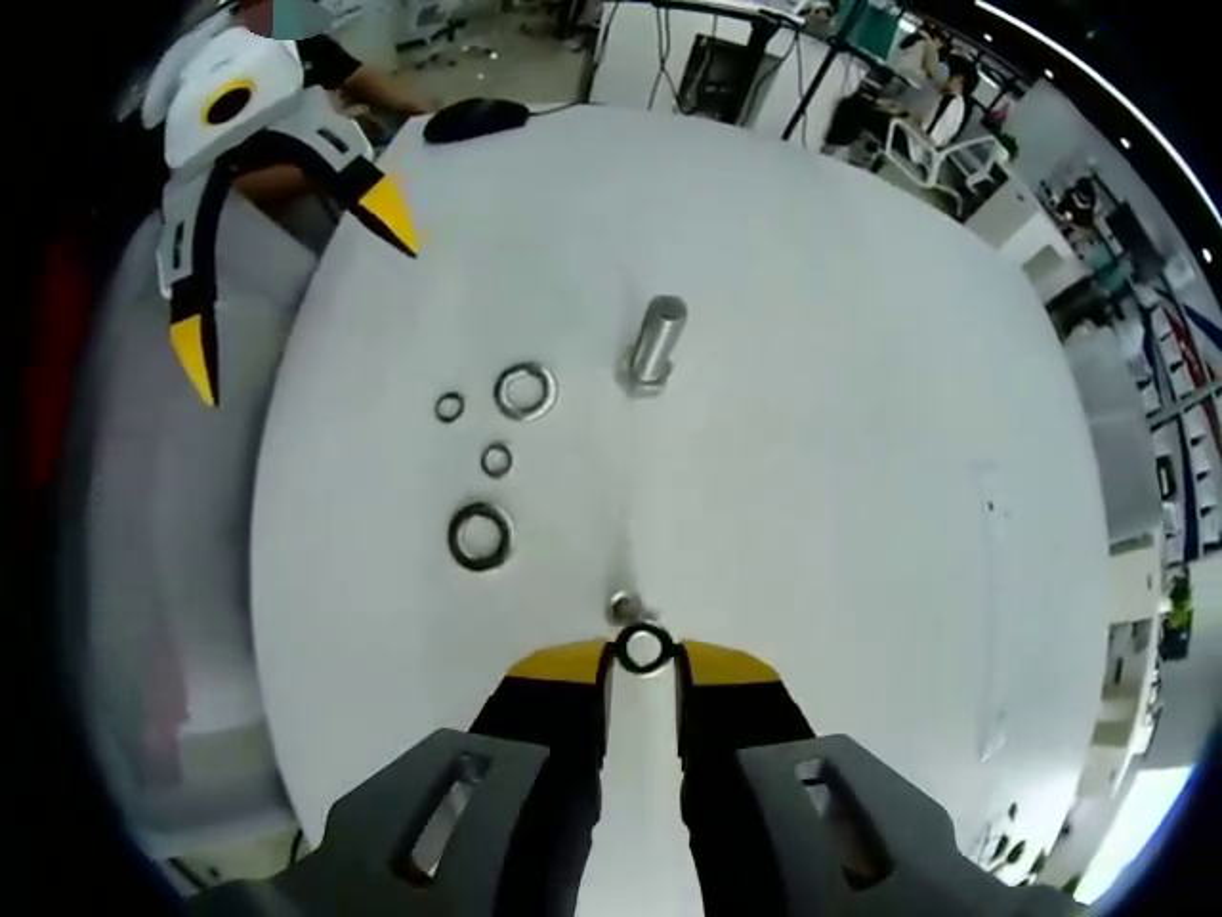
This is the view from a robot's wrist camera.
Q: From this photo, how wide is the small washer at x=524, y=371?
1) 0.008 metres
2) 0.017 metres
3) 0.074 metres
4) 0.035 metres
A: 4
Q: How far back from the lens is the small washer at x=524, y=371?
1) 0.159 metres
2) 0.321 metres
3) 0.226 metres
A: 3
